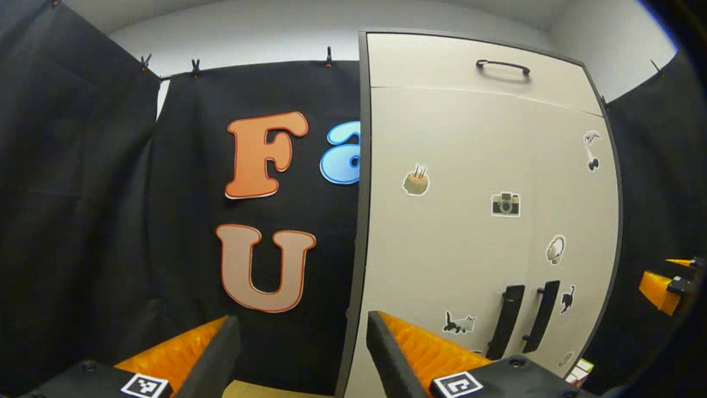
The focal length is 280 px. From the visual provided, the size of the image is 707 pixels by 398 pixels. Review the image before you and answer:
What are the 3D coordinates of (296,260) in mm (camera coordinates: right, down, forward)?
(-168, 213, 800)

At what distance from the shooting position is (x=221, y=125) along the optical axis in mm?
848

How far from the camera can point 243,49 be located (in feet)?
4.747

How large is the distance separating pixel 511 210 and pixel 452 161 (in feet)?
0.427

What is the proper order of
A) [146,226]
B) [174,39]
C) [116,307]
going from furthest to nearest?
[174,39] → [146,226] → [116,307]

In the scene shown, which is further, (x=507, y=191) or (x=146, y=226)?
(x=146, y=226)

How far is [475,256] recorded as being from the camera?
37.1 centimetres

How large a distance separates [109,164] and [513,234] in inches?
39.25

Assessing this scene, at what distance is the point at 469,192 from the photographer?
1.260 feet

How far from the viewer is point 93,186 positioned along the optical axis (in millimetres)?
501

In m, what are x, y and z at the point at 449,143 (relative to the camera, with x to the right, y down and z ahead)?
(0.150, -0.094, 0.397)

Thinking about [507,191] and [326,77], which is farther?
[326,77]

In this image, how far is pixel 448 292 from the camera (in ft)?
1.199

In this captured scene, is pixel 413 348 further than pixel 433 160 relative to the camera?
No

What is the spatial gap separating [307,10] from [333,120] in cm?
144.5

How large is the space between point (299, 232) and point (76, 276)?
68.4 cm

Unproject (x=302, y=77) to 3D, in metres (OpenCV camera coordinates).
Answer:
(-0.176, -0.520, 0.928)

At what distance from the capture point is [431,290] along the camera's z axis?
36.6cm

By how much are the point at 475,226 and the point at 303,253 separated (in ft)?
1.825

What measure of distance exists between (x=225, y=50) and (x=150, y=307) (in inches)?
69.63

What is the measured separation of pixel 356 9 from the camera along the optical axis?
1601 millimetres

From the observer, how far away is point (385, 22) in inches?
62.50

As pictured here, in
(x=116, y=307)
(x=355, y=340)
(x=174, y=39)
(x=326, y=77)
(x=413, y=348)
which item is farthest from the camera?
(x=174, y=39)
